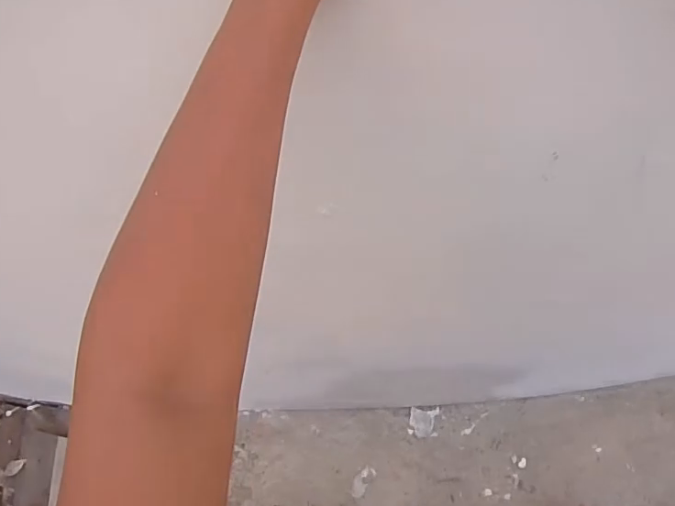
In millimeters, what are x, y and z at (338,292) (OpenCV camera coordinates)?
(1, 42, 591)

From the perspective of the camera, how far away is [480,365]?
2.397 ft

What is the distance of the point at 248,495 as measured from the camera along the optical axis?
81.8cm

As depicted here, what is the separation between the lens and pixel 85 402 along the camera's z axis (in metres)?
0.200

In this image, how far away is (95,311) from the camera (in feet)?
0.714

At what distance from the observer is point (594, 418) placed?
2.819ft

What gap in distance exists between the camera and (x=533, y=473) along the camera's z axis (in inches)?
31.97

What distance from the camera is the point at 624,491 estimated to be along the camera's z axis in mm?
779

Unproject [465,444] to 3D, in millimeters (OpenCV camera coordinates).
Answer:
(199, 307, 848)

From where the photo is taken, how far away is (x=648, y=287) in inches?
24.30

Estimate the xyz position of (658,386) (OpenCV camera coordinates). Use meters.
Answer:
(0.567, 0.244, 0.870)

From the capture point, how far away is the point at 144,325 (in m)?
0.208
